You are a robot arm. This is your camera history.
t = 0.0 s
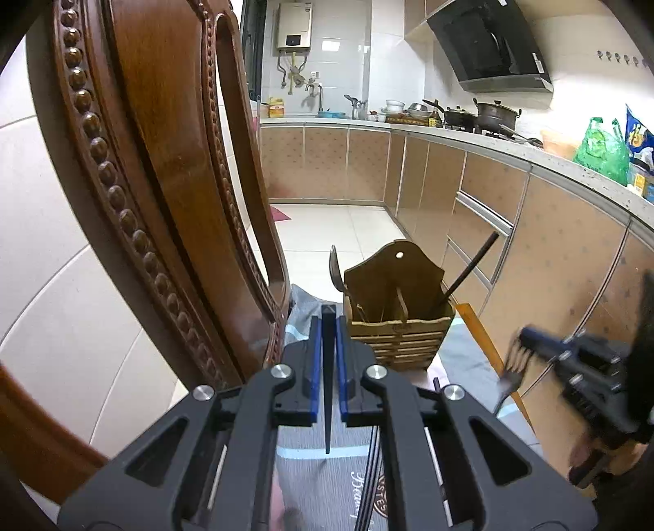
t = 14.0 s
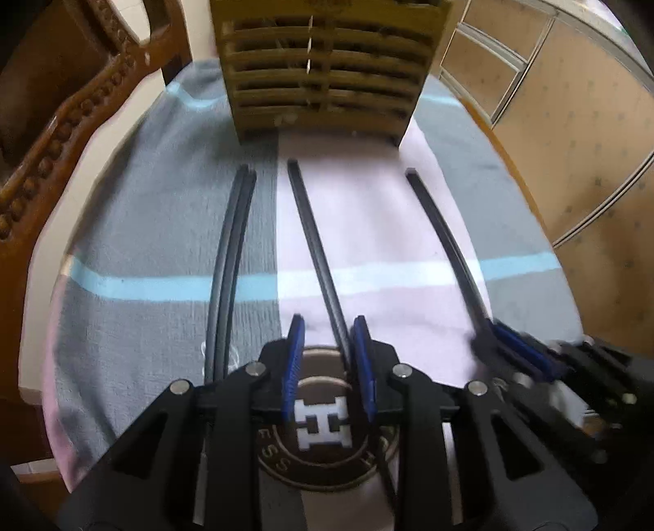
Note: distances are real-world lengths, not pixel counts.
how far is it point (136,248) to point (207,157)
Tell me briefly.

I'd say 89 millimetres.

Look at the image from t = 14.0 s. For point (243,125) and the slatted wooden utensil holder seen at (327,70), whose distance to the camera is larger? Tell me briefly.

point (243,125)

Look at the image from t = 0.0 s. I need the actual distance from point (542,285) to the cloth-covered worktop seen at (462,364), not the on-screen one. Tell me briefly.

Roughly 470 millimetres.

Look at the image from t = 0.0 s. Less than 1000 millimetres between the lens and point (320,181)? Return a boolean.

False

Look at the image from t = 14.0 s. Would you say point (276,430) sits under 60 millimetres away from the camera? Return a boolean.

False

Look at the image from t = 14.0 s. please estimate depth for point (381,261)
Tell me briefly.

143 millimetres.

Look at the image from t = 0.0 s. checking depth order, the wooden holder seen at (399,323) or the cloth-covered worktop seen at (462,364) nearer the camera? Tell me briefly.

The wooden holder, I think.

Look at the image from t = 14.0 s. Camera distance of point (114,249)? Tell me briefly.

About 128 millimetres.

